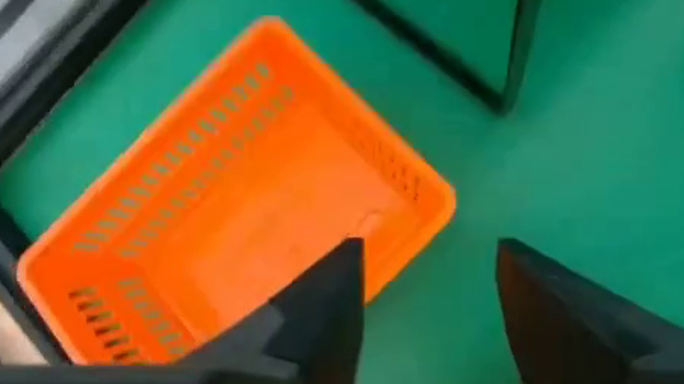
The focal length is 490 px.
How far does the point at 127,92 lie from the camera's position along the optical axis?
0.287m

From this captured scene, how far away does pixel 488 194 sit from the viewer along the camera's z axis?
0.737ft

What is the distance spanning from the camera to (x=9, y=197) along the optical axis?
0.301 meters

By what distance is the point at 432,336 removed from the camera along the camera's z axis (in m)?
0.222

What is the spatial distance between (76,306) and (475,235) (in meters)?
0.179

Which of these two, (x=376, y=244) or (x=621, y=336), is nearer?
(x=621, y=336)

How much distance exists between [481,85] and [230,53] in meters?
0.118

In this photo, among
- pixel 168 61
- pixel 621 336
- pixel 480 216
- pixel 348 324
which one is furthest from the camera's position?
pixel 168 61

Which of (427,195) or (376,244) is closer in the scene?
(427,195)

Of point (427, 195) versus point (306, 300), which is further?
point (427, 195)

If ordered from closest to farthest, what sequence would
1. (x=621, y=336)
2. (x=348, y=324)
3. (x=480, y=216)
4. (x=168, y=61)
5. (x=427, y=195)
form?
(x=621, y=336) < (x=348, y=324) < (x=427, y=195) < (x=480, y=216) < (x=168, y=61)

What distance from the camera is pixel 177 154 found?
226 millimetres

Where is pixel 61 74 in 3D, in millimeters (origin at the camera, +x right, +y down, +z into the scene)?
(-161, -68, 296)

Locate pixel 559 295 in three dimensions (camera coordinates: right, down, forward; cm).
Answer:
(3.4, 1.6, 7.5)

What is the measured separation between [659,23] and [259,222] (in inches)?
8.55

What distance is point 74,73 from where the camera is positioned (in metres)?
0.299

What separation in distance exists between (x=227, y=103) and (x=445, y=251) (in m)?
0.119

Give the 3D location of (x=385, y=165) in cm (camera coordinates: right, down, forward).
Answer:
(1.9, -1.2, 21.4)

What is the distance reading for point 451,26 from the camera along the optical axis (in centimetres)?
24.2

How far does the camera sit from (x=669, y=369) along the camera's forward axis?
5.0 cm

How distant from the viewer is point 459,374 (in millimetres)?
217

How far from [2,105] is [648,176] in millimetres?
346

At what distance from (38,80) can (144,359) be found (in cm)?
17.3
